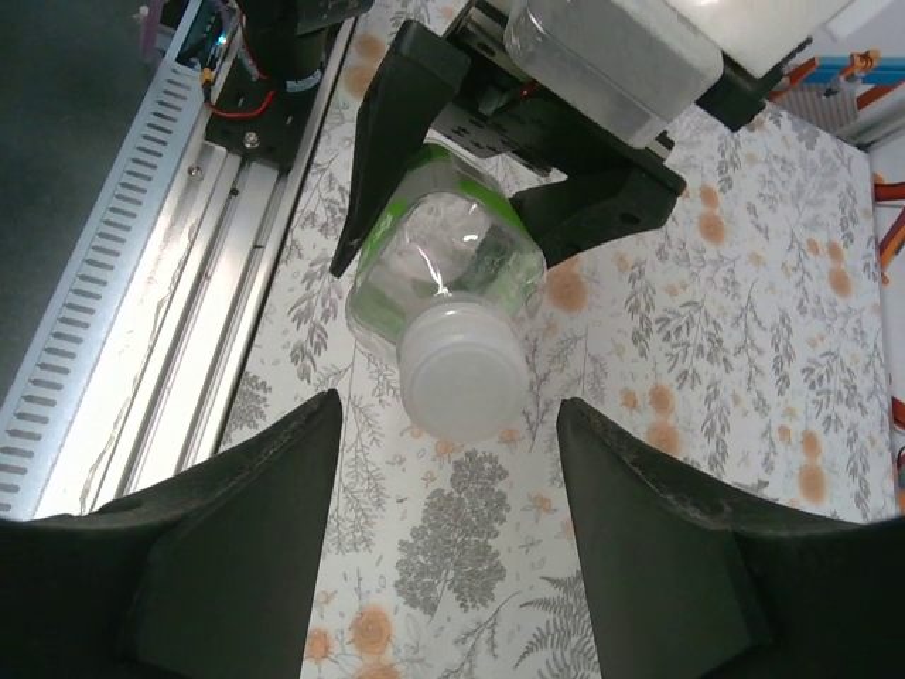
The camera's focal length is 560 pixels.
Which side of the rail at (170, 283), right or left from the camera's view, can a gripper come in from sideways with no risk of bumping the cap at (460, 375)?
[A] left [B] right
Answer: [A]
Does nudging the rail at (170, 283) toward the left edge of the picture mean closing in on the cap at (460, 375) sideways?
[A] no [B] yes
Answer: [A]
